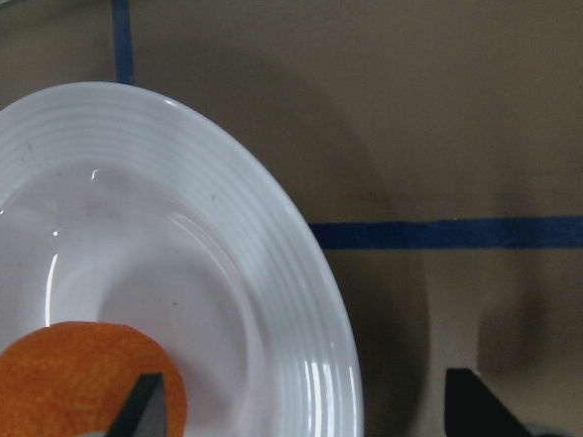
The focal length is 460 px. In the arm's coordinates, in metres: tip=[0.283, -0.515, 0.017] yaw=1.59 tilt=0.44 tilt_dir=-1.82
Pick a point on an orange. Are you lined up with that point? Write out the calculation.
Orange: at (59, 385)
Where the gripper would land: (301, 380)
Offset right in the picture ≈ -0.067 m
Offset up in the picture ≈ 0.004 m
Picture right, in the arm's axes = (cos(yaw), sin(yaw)) = (cos(1.59), sin(1.59)) = (-0.019, 1.000)
Picture up, in the arm's axes = (-sin(yaw), cos(yaw)) = (-1.000, -0.019)
Move = offset right × picture right + offset up × picture up = -0.067 × (-0.019, 1.000) + 0.004 × (-1.000, -0.019) = (-0.003, -0.067) m
New position = tip + move = (0.283, -0.515) + (-0.003, -0.067) = (0.280, -0.582) m
Length of the move = √((-0.003)² + (-0.067)²) = 0.067 m
Lined up (within 0.02 m)? 0.067 ≥ 0.02, so no
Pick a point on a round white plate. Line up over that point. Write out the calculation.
Round white plate: at (103, 204)
Where the gripper would land: (301, 380)
Offset right in the picture ≈ -0.088 m
Offset up in the picture ≈ 0.064 m
Picture right, in the arm's axes = (cos(yaw), sin(yaw)) = (cos(1.59), sin(1.59)) = (-0.019, 1.000)
Picture up, in the arm's axes = (-sin(yaw), cos(yaw)) = (-1.000, -0.019)
Move = offset right × picture right + offset up × picture up = -0.088 × (-0.019, 1.000) + 0.064 × (-1.000, -0.019) = (-0.062, -0.089) m
New position = tip + move = (0.283, -0.515) + (-0.062, -0.089) = (0.221, -0.604) m
Length of the move = √((-0.062)² + (-0.089)²) = 0.108 m
Already lined up (within 0.02 m)? 0.108 ≥ 0.02, so no
